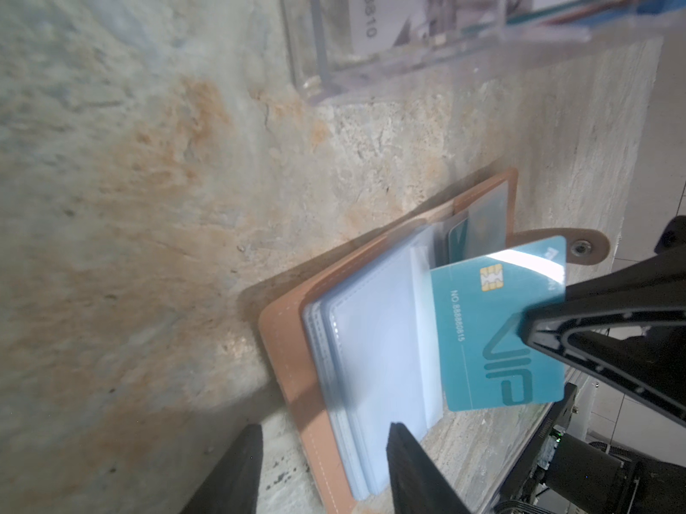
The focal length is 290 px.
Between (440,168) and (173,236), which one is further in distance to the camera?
(440,168)

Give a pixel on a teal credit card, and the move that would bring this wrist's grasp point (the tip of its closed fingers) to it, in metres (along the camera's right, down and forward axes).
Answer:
(494, 339), offset (0.079, -0.018, 0.050)

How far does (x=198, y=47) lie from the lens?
64 millimetres

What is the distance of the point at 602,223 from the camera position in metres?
0.379

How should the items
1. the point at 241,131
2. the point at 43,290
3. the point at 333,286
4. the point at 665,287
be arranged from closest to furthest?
the point at 43,290, the point at 241,131, the point at 333,286, the point at 665,287

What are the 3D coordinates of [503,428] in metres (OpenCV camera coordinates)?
(0.148, 0.149, 0.269)

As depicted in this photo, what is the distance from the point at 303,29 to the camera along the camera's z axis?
3.12 inches

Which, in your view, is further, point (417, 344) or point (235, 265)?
point (417, 344)

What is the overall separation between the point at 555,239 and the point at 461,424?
13.9 cm

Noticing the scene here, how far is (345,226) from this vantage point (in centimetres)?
10.1

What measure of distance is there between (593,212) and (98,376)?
0.435 metres

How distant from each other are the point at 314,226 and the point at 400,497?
0.255 ft

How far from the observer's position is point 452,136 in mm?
134

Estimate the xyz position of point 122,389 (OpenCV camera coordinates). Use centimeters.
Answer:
(-5.3, 3.0, 6.4)

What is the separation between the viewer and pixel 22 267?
5.1 centimetres

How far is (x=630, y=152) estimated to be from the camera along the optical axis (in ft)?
1.325

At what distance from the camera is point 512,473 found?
30.6 centimetres

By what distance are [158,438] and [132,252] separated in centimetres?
4.7
